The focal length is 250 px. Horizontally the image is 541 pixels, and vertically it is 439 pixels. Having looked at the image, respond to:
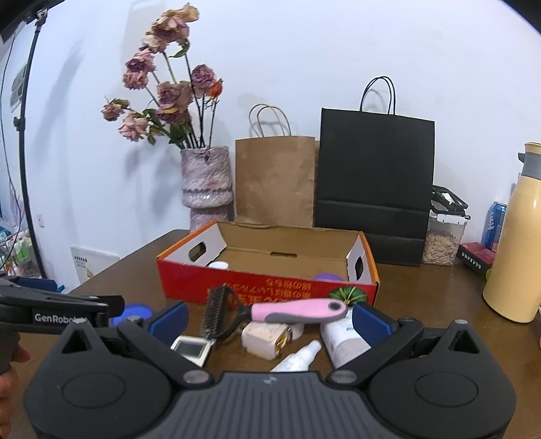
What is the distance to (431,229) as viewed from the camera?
481 mm

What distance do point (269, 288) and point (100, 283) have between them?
0.352 metres

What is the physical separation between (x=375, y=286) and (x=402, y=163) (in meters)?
0.301

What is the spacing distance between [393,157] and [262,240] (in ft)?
1.105

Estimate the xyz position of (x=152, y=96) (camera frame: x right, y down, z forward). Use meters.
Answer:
(-0.364, -0.453, 0.611)

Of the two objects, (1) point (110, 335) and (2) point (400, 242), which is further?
(2) point (400, 242)

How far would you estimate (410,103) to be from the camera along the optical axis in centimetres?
48.3

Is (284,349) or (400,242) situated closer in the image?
(284,349)

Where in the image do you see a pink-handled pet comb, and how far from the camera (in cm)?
(298,312), 27.6 cm

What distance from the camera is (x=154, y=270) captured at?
47.7 centimetres

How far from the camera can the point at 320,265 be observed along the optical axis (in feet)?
1.686

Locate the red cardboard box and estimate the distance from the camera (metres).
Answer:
(271, 287), 0.331 metres

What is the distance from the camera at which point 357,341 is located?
240 millimetres

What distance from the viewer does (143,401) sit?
0.042 metres

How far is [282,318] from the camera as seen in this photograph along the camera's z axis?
11.04 inches

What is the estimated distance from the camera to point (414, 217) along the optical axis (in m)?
0.473

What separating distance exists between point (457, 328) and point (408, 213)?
1.540ft

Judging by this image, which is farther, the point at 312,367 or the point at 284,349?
the point at 284,349

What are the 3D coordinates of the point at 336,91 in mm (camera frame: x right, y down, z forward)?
(162, -378, 524)
